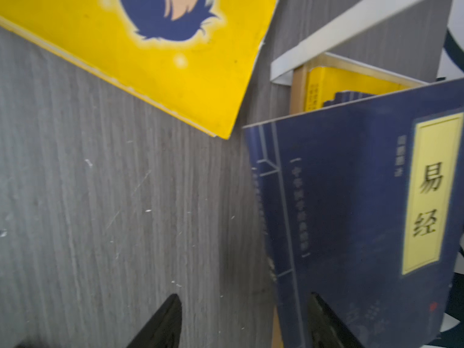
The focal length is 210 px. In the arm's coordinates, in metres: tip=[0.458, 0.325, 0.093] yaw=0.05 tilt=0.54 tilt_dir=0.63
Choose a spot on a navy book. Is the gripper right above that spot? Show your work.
Navy book: pixel (361, 222)
Going straight down, the gripper lands at: (200, 239)
Offset right in the image ≈ 0.073 m
Offset up in the image ≈ 0.025 m
Image right, in the arm's axes = (cos(yaw), sin(yaw)) = (cos(0.05), sin(0.05)) = (0.999, 0.050)
Image up, in the arm's axes = (-sin(yaw), cos(yaw)) = (-0.050, 0.999)
Move = offset right × image right + offset up × image up = 0.073 × (0.999, 0.050) + 0.025 × (-0.050, 0.999) = (0.072, 0.029) m
Target = tip + move = (0.458, 0.325) + (0.072, 0.029) = (0.530, 0.354) m
Length of the move = √(0.072² + 0.029²) = 0.078 m
Lined up (within 0.02 m)? 0.078 ≥ 0.02, so no
